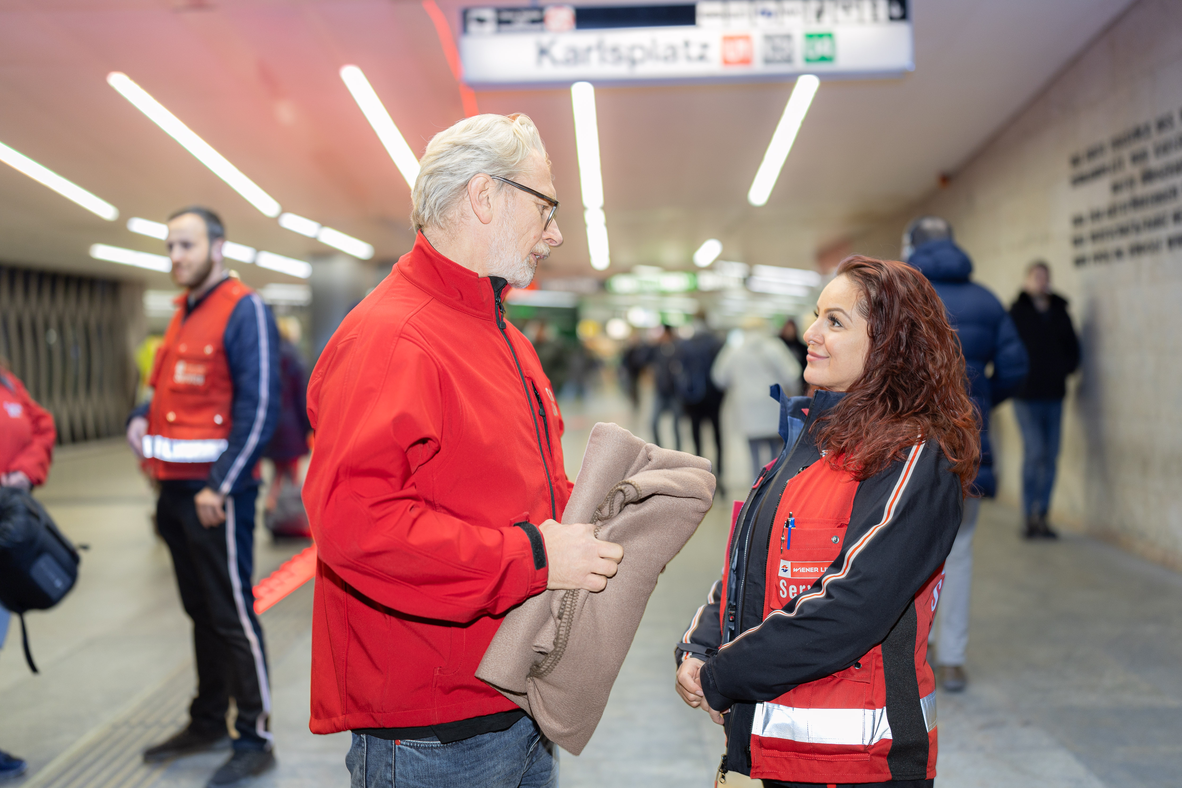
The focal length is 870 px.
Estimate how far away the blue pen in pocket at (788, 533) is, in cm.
146.0
